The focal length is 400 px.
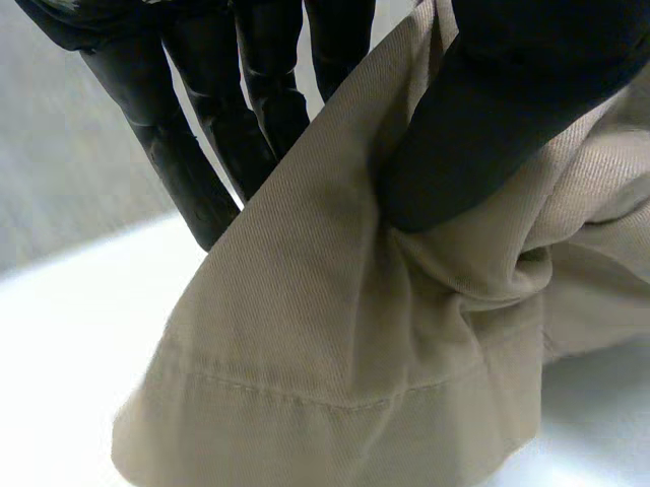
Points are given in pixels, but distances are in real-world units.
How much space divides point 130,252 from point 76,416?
13.26 inches

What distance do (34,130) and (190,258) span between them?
1.150 ft

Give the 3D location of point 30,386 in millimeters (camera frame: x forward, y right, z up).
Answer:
(325, -242, -115)

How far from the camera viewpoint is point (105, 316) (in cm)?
40.7

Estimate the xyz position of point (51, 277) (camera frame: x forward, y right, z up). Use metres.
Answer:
(0.567, -0.394, -0.044)

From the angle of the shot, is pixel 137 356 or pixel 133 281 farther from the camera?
pixel 133 281

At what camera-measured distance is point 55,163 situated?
0.62 metres

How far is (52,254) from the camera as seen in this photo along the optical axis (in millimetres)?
662

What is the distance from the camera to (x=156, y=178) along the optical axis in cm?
67.7

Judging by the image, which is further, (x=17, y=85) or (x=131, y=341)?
(x=17, y=85)

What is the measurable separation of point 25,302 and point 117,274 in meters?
0.12

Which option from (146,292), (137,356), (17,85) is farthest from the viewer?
(17,85)

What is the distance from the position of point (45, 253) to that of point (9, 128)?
0.657 ft

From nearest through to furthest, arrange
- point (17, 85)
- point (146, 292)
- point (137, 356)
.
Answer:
1. point (137, 356)
2. point (146, 292)
3. point (17, 85)

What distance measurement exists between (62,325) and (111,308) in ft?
0.17

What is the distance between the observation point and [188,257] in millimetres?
497

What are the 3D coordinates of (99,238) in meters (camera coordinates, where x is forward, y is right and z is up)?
(0.678, -0.388, 0.014)

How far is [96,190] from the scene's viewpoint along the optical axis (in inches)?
25.72

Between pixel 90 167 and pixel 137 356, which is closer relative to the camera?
pixel 137 356

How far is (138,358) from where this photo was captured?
321 millimetres

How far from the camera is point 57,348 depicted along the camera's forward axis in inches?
14.60

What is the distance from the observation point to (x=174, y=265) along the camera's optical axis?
19.03 inches

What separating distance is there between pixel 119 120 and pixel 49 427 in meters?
0.50
